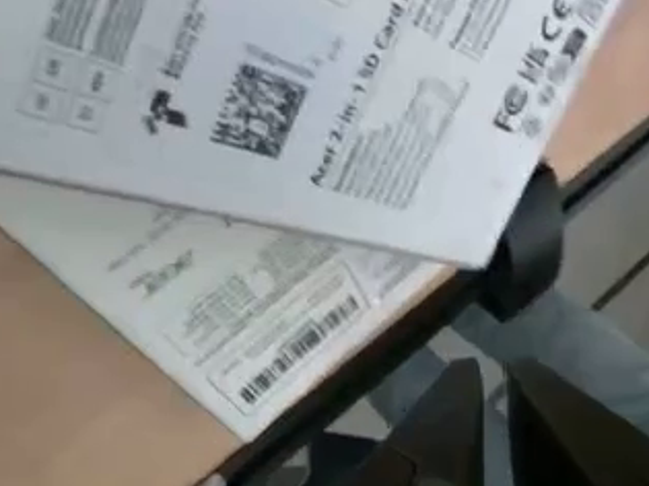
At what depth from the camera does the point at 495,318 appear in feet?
0.77

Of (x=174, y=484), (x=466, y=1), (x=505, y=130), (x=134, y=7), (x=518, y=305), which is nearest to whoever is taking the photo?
(x=134, y=7)

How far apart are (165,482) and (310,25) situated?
0.436ft

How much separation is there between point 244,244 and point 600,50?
13.3cm

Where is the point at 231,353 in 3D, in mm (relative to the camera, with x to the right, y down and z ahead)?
(-20, 24, 150)

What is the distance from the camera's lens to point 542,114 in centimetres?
14.3

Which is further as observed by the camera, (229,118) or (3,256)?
(3,256)

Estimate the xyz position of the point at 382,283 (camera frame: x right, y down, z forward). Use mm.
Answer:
(15, 10, 167)

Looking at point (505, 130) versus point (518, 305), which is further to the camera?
point (518, 305)

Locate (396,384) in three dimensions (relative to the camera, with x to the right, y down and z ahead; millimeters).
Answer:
(25, 47, 221)

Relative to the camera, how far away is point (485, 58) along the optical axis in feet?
0.41

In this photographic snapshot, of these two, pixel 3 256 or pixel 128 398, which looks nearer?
pixel 3 256

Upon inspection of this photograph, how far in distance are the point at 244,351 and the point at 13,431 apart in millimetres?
51

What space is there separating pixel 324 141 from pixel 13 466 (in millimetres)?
103

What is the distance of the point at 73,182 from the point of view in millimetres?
99

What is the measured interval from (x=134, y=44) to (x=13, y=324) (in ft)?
0.24

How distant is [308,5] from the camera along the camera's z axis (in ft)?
0.33

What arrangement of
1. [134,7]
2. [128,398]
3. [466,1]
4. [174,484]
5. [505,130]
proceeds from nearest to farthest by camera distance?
[134,7] → [466,1] → [505,130] → [128,398] → [174,484]

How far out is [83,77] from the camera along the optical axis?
0.09 m

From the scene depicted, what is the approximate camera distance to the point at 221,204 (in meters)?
0.11

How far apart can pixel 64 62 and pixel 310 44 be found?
0.04 metres

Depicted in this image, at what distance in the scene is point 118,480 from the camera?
0.17m

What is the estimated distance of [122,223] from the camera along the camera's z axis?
122 mm
